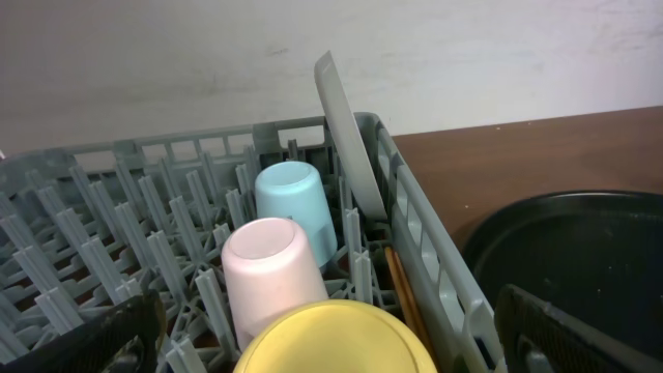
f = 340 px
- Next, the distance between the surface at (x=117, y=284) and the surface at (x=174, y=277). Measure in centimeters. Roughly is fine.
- 5 cm
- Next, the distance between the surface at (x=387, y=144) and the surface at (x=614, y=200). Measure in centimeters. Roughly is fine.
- 27 cm
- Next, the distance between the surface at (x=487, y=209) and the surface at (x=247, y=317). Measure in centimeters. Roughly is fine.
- 32 cm
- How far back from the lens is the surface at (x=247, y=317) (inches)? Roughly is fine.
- 8 in
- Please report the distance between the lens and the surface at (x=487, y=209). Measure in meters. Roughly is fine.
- 0.41 m
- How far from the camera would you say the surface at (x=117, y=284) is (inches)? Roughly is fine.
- 11 in
